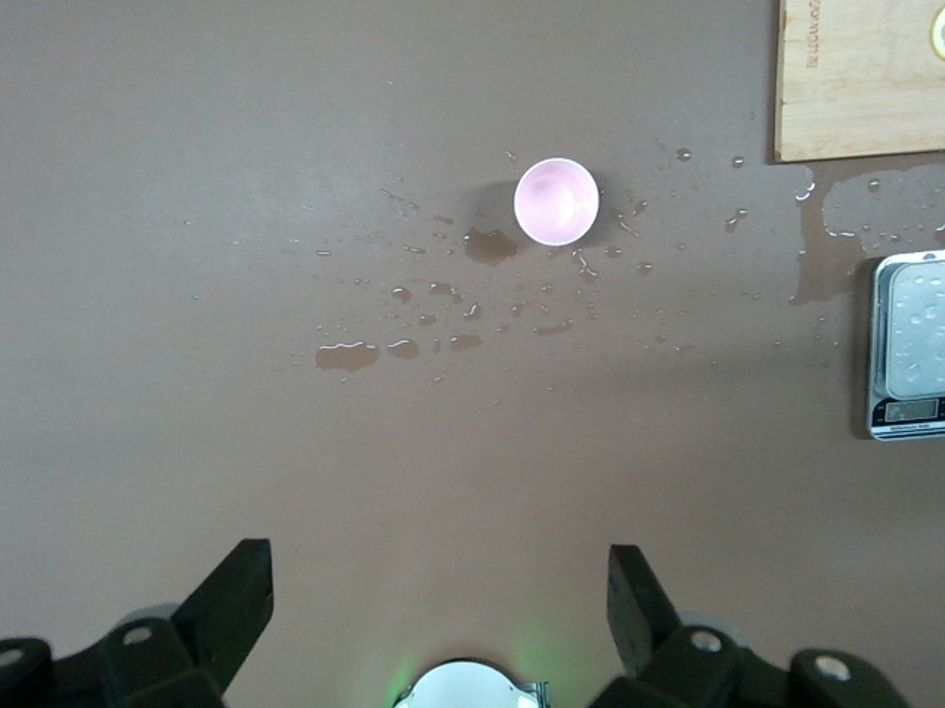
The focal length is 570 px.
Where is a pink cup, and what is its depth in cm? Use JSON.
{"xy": [555, 195], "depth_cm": 58.2}
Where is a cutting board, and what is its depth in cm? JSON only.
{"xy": [861, 62], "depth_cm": 54.7}
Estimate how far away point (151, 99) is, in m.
0.59
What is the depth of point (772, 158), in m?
0.58
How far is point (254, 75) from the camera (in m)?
0.58
